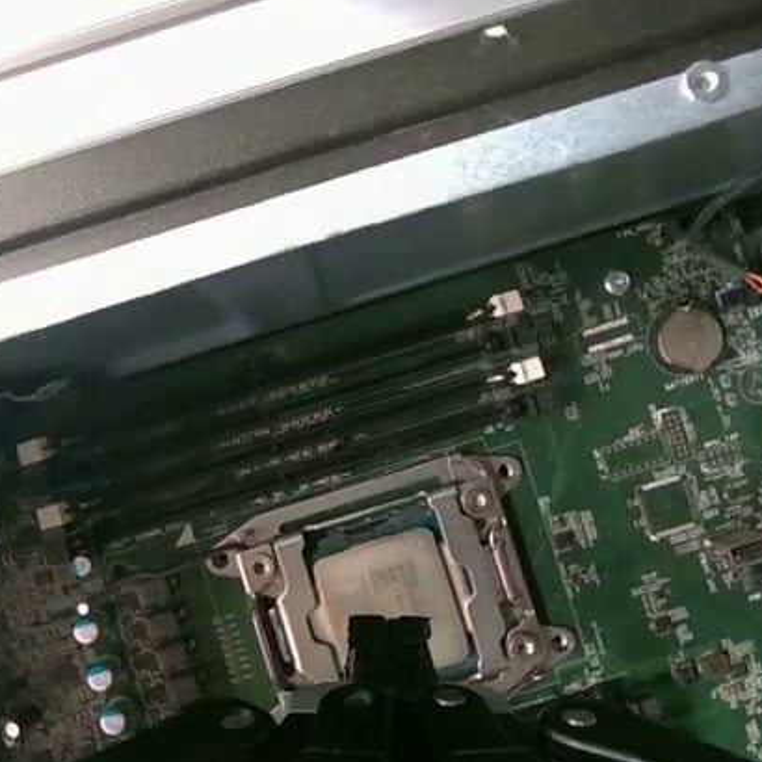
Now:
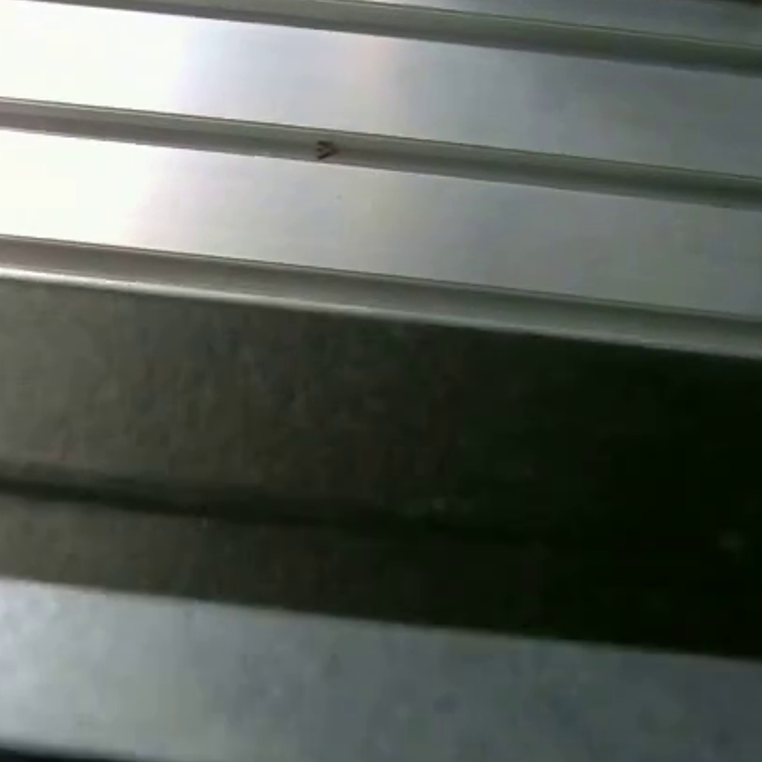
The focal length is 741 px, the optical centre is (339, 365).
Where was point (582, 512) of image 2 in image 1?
hidden
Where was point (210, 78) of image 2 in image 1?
[96, 102]
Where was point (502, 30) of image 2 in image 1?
out of view
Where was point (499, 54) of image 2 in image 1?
out of view
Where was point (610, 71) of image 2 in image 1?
out of view
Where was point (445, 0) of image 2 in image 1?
out of view
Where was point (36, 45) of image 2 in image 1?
out of view
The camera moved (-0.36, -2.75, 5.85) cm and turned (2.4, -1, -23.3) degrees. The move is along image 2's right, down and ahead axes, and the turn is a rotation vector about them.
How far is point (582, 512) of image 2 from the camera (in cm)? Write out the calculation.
Match in image 1: hidden, so can't triangulate
Depth ≈ 19.9 cm
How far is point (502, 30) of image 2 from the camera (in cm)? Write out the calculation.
Match in image 1: out of view, so can't triangulate
Depth ≈ 21.2 cm
